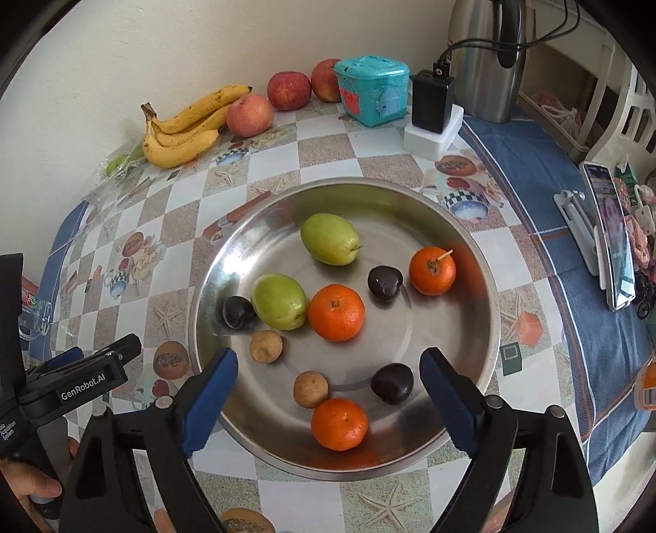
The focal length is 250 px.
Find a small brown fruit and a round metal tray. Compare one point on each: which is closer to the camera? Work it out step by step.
Small brown fruit: at (265, 343), depth ≈ 17.6 cm
Round metal tray: at (395, 221), depth ≈ 21.2 cm
Comparison: 17.6 < 21.2
Answer: small brown fruit
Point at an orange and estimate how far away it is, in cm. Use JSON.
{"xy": [340, 424], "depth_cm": 13.8}
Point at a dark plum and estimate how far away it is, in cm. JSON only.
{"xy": [392, 383], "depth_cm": 15.0}
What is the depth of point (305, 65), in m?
0.33
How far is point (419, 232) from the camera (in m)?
0.20
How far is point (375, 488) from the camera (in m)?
0.14
